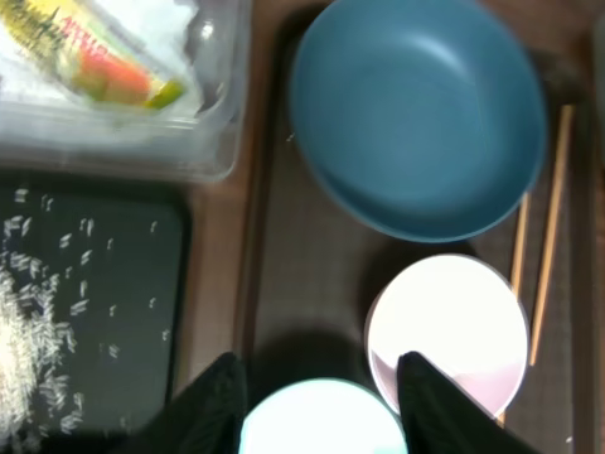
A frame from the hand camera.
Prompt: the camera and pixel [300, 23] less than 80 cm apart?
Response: yes

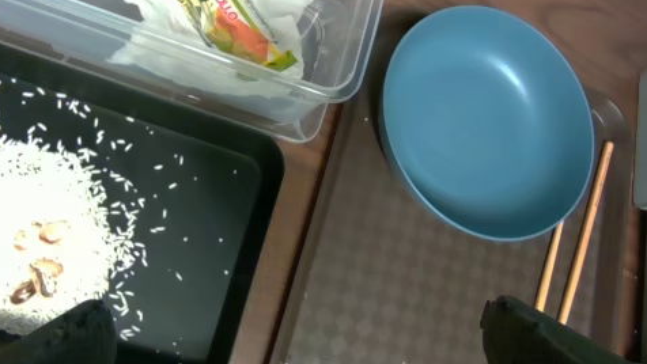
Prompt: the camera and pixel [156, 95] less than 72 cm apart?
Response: yes

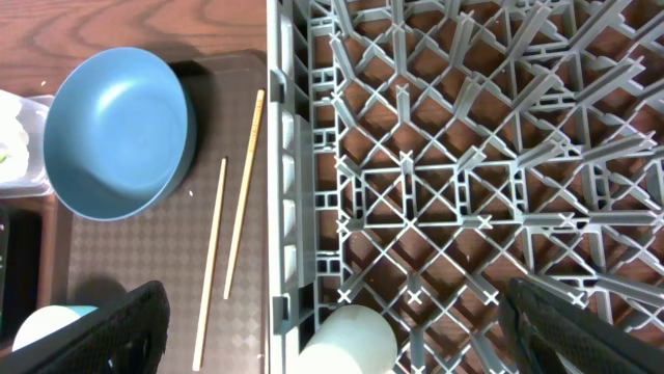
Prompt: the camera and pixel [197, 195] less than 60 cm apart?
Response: yes

